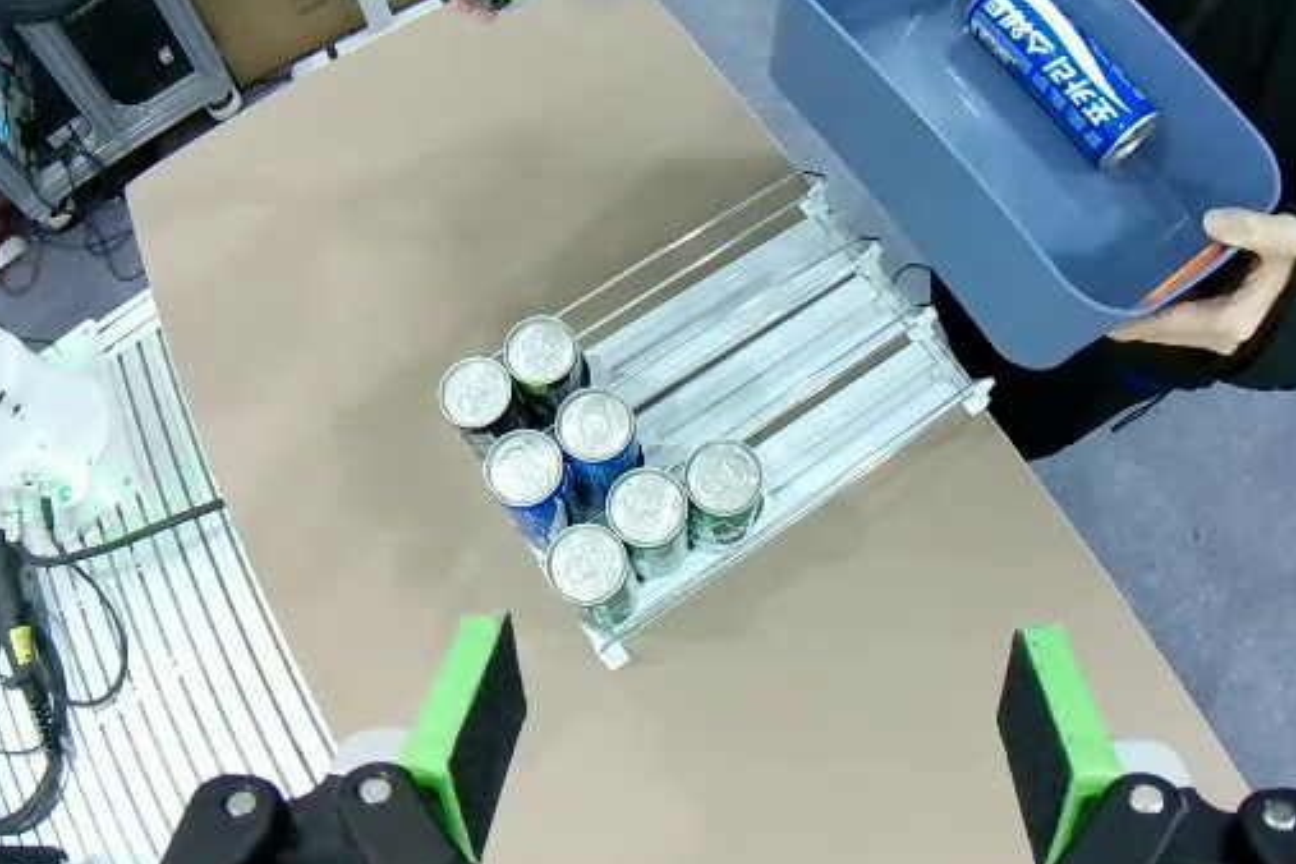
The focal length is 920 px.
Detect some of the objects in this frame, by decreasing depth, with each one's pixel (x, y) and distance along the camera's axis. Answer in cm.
- silver can rack: [775, 328]; 77.1 cm
- black soda can: [479, 397]; 60.8 cm
- blue soda can: [594, 428]; 58.8 cm
- blue soda can: [522, 469]; 57.6 cm

